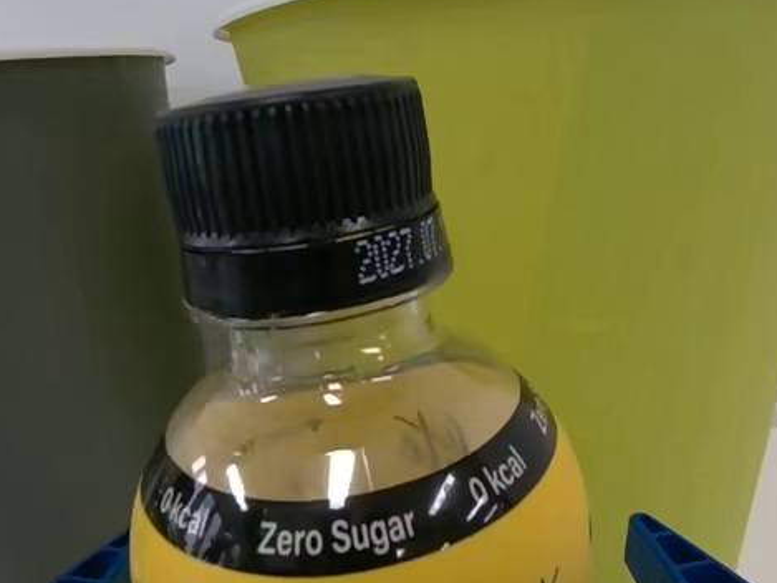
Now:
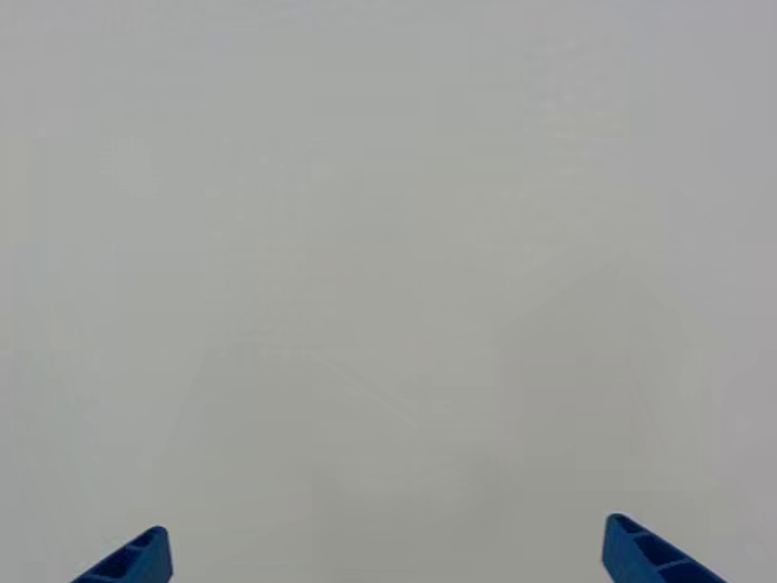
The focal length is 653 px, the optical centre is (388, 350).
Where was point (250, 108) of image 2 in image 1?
out of view
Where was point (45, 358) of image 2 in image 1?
out of view
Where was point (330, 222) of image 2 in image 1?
out of view
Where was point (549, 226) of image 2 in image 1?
out of view
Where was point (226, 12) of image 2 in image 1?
out of view
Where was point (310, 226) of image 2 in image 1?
out of view
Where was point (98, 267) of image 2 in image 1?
out of view
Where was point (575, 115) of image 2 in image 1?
out of view
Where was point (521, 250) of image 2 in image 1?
out of view
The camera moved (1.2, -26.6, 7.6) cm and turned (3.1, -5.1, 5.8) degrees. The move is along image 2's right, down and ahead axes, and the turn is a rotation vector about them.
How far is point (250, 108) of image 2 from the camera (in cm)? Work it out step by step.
Match in image 1: out of view, so can't triangulate
Estimated depth ≈ 25.1 cm
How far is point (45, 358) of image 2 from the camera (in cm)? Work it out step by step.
Match in image 1: out of view, so can't triangulate
Estimated depth ≈ 27.4 cm
